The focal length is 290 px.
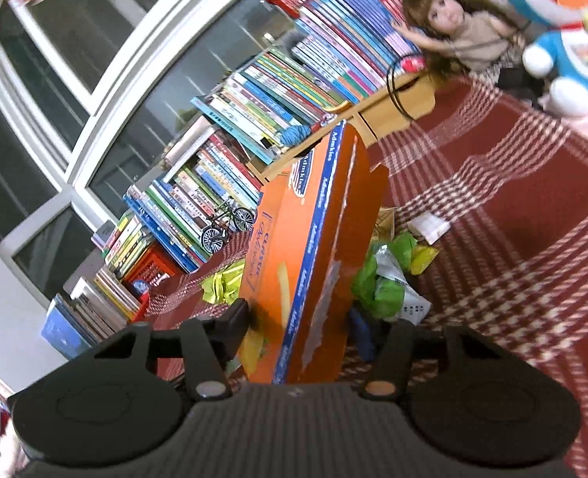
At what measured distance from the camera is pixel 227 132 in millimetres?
639

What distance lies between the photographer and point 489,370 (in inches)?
2.14

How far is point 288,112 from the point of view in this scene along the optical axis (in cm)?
61.9

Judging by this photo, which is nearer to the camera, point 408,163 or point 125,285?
point 408,163

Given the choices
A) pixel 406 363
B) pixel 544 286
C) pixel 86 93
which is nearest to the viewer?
pixel 406 363

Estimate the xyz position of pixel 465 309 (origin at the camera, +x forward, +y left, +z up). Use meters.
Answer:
(0.178, -0.122, -0.051)

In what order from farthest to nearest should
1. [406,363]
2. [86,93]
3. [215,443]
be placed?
[86,93], [406,363], [215,443]

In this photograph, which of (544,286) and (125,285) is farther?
(125,285)

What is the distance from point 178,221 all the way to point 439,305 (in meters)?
0.711

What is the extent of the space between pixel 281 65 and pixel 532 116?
51.1cm

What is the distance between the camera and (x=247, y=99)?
0.611 metres

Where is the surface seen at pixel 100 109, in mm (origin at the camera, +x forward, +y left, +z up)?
(750, 648, 431)

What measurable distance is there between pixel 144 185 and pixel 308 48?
0.544 metres

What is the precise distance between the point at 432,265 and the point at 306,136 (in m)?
0.449

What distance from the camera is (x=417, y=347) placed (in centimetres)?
8.0

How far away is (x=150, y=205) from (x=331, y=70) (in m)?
0.567

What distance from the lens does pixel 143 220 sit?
73.7cm

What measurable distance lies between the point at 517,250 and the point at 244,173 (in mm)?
586

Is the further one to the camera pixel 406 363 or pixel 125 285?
pixel 125 285

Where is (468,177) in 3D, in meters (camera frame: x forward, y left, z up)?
(0.271, -0.189, 0.066)

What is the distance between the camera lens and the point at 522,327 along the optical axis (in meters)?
0.135

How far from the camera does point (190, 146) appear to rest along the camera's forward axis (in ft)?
2.171

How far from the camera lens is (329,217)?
0.366ft
